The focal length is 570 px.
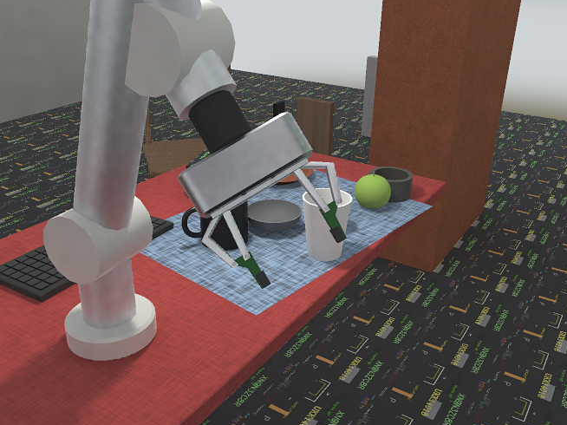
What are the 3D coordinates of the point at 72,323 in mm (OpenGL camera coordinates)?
(-279, -147, -754)

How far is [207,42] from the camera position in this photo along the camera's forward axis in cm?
58.0

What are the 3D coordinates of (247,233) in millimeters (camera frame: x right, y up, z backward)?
(-66, -39, -1045)

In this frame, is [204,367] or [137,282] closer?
[204,367]

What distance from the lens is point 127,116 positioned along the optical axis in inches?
24.12

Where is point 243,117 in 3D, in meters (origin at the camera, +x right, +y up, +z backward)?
(-0.042, 0.098, -0.590)

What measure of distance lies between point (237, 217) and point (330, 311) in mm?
1337

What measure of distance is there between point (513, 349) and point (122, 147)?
1840mm

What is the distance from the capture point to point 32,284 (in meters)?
0.872

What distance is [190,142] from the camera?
270.1cm

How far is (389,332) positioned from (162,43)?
1.777 m

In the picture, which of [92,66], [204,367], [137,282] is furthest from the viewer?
[137,282]

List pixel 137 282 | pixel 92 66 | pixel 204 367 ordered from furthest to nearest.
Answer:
pixel 137 282, pixel 204 367, pixel 92 66

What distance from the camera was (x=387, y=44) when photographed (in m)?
2.291

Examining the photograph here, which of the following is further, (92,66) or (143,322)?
(143,322)

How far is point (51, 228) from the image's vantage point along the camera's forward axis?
0.688 m

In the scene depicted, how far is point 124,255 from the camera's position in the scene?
0.713 m

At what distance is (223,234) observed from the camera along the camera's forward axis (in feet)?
3.294

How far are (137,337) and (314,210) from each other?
0.355m

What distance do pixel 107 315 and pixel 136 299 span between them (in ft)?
0.247

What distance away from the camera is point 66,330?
748 mm

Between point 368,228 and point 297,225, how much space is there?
13.9 cm
